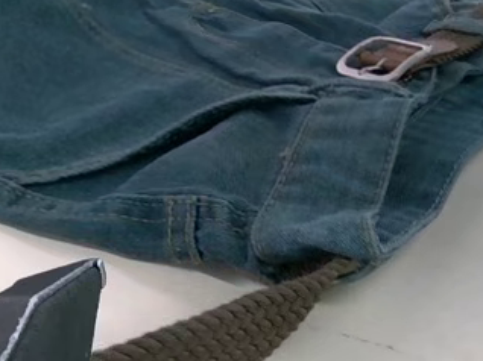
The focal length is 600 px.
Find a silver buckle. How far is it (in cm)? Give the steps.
Pixel: (423, 49)
Edge pixels: (340, 59), (427, 59)
Apparent size = 427 - 340 = 87 px
Real size: about 4.7 cm
Depth = focal length * real size / apparent size = 600 * 4.7 / 87 = 32.4 cm
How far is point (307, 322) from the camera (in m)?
0.20
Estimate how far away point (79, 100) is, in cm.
28.1
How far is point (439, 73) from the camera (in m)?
0.31
